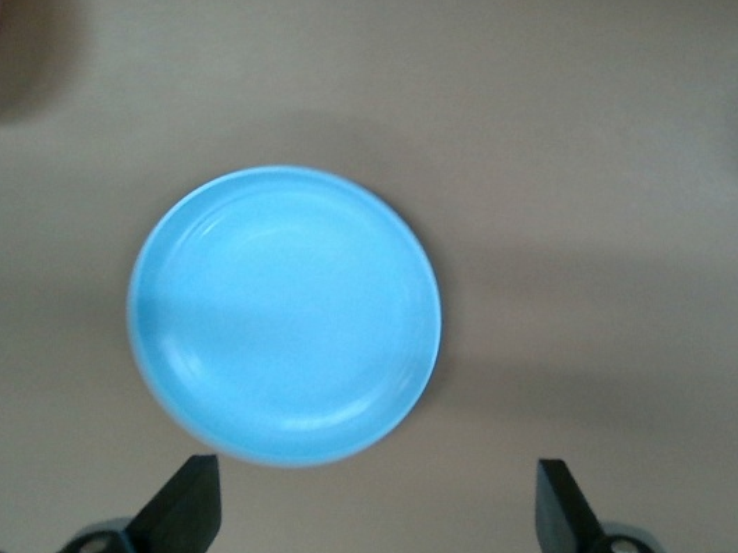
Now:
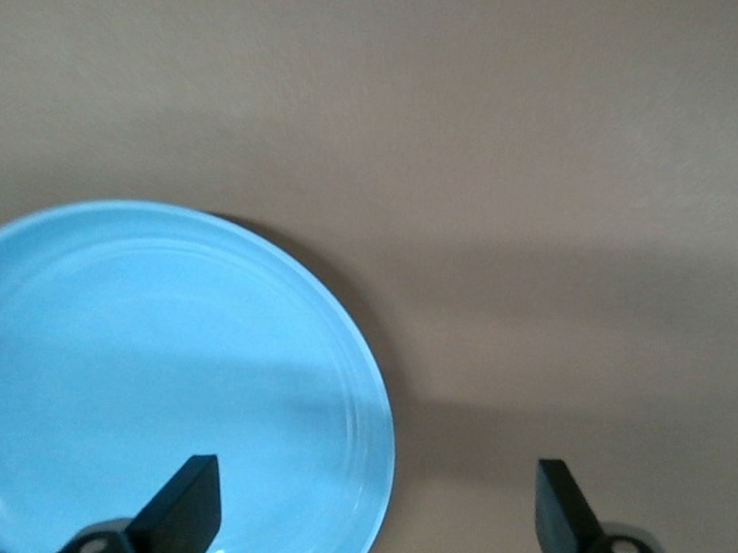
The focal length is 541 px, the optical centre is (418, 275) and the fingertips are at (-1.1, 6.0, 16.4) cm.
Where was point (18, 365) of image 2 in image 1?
[200, 269]
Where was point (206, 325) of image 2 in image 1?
[321, 250]
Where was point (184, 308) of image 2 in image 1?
[307, 238]
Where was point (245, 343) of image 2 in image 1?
[346, 265]
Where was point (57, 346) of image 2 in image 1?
[225, 257]
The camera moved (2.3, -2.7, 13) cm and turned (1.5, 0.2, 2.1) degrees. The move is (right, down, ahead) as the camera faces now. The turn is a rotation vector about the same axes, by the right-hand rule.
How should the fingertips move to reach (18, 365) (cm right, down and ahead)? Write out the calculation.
In image 1: (200, 269)
Lens distortion: small
With the camera's turn undone = (200, 269) rotated by (-1.5, -0.2, -2.1) degrees = (198, 291)
Shift in x = 198 − 18 = 180 px
Pixels from centre = 198 − 418 = -220 px
Depth = (focal length × move right − pixels from centre × move ahead) ÷ shift = (541 × 2.3 − (-220) × 13) ÷ 180 = (1244.3 − (-2860)) ÷ 180 = 4104.3 ÷ 180 = 22.8 cm
Right of the camera ≈ -17.1 cm
Down from the camera ≈ 3.9 cm
Offset = (right, down, depth) − fingertips = (-17.1, 3.9, 22.8) − (-1.1, 6.0, 16.4) = (-16.0, -2.1, 6.4) cm
If I closed now, would that point be between the fingertips? no
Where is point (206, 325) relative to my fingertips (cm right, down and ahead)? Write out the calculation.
In image 1: (321, 250)
Lens distortion: small
With the camera's turn undone = (321, 250) rotated by (-1.5, -0.2, -2.1) degrees = (319, 268)
Shift in x = 319 − 206 = 113 px
Pixels from centre = 319 − 418 = -99 px
Depth = (focal length × move right − pixels from centre × move ahead) ÷ shift = (541 × 2.3 − (-99) × 13) ÷ 113 = (1244.3 − (-1287)) ÷ 113 = 2531.3 ÷ 113 = 22.4 cm
Right of the camera = (x − centre x) × depth ÷ focal length = (206 − 418) × 22.4 ÷ 541 = -8.8 cm
Down from the camera = (y − centre y) × depth ÷ focal length = (325 − 275) × 22.4 ÷ 541 = 2.1 cm
Offset = (right, down, depth) − fingertips = (-8.8, 2.1, 22.4) − (-1.1, 6.0, 16.4) = (-7.7, -3.9, 6.0) cm
If I closed now, would that point be between the fingertips? no
